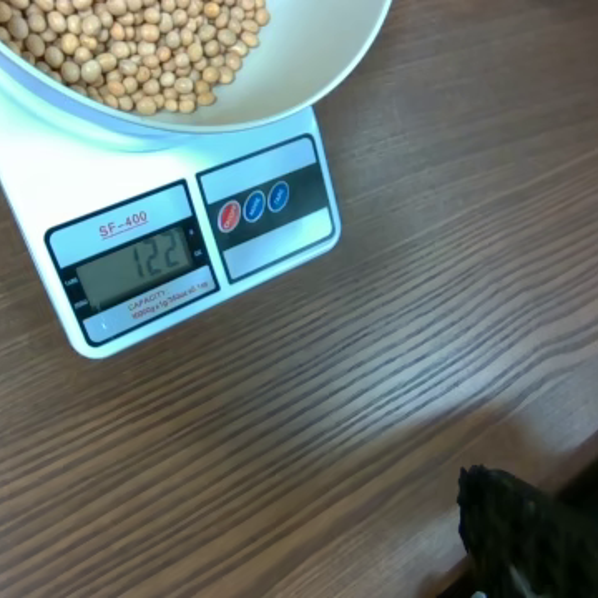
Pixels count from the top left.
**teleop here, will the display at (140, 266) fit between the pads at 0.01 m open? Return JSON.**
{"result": false}

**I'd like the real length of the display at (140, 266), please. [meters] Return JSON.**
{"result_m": 0.050}

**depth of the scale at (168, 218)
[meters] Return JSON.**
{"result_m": 0.244}

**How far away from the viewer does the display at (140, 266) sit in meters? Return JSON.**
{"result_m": 0.243}

